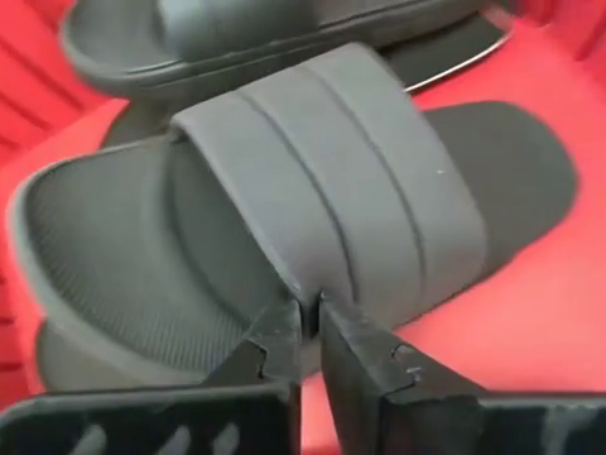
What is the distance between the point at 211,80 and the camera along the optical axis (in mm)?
203

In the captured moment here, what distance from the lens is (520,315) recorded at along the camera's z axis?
21.8cm

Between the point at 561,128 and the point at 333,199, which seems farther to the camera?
the point at 561,128

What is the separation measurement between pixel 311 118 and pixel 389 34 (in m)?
0.133

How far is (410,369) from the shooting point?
65 mm

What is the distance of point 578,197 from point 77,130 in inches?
12.81

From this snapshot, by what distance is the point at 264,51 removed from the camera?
20.1cm

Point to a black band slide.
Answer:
(296, 240)

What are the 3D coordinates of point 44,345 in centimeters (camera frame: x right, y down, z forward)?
(-17.4, 8.0, 26.0)

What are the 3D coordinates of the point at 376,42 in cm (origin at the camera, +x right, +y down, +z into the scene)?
(4.1, -10.4, 23.2)

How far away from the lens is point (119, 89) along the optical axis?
0.654 ft

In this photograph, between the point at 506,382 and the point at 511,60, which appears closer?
the point at 506,382

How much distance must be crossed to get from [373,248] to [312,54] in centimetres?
13.3

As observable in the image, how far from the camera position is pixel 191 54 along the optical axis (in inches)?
7.49

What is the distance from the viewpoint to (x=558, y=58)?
24.5 cm

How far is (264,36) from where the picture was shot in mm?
195

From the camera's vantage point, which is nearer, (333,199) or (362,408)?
(362,408)

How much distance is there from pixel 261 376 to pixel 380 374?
1.8 centimetres
